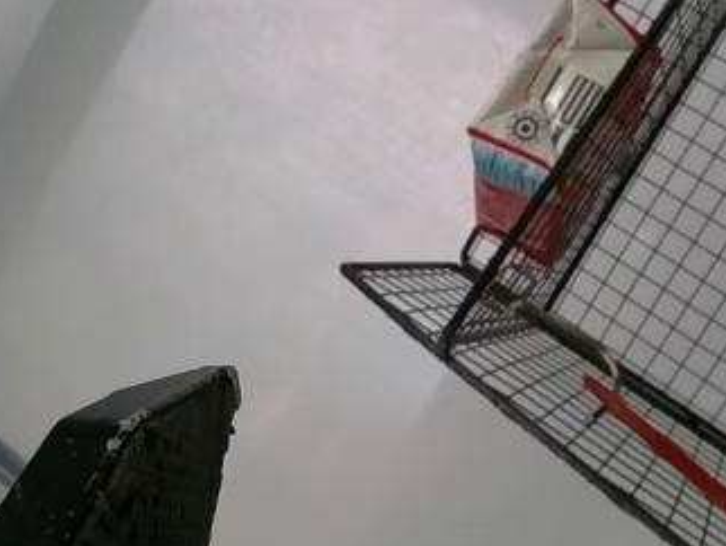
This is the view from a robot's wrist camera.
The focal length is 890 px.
Depth to the point at <555, 125>, please. (in inches) Leave out the unit.
Answer: 12.4
Depth to the point at <197, 468>, please. (in inches) Leave out the unit.
Answer: 3.6
Depth to the point at <3, 542>, please. (in inches) Leave out the unit.
Answer: 2.6
Depth to the point at <528, 86>, please. (in inches) Leave out the unit.
Answer: 12.7
Depth to the point at <569, 73>, please. (in inches) Leave out the unit.
Answer: 12.5
